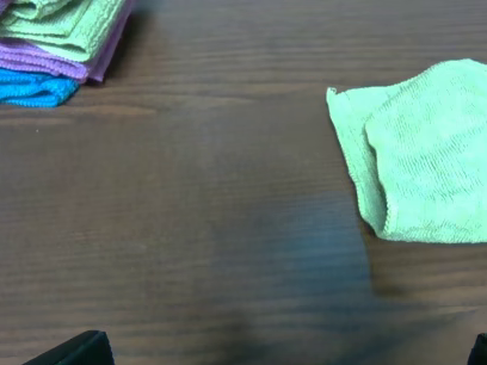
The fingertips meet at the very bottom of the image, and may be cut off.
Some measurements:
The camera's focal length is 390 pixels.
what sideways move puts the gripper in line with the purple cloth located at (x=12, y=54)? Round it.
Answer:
18 centimeters left
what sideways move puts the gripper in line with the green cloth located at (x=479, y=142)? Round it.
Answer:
12 centimeters right
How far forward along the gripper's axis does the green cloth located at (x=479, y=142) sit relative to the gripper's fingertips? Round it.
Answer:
17 centimeters
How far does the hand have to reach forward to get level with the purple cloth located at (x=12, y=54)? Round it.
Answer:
21 centimeters
